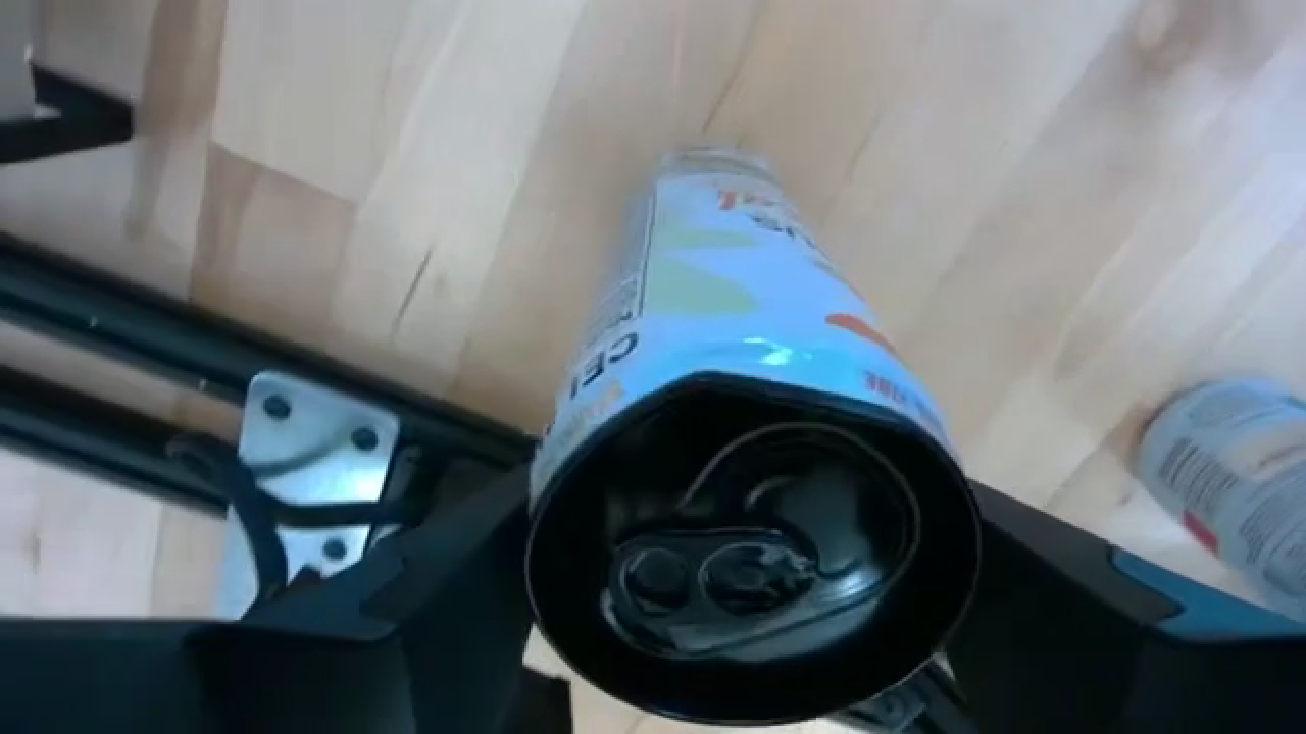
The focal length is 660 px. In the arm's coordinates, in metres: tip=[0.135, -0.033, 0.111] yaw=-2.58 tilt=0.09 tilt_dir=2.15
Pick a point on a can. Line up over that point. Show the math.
Can: at (756, 543)
Going straight down, the gripper lands at: (719, 489)
Gap right in the picture ≈ 0.002 m
Gap up in the picture ≈ 0.011 m (as if seen from straight overhead; perspective puts the point's pixel below the landing spot)
Picture right, in the arm's axes = (cos(yaw), sin(yaw)) = (cos(-2.58), sin(-2.58)) = (-0.846, -0.533)
Picture up, in the arm's axes = (-sin(yaw), cos(yaw)) = (0.533, -0.846)
Move = gap right * picture right + gap up * picture up = 0.002 * (-0.846, -0.533) + 0.011 * (0.533, -0.846) = (0.004, -0.010) m
Target = tip + move = (0.135, -0.033) + (0.004, -0.010) = (0.139, -0.043) m
Length of the move = sqrt(0.004^2 + (-0.010)^2) = 0.011 m
Lined up already (within 0.02 m)? 0.011 < 0.02, so yes
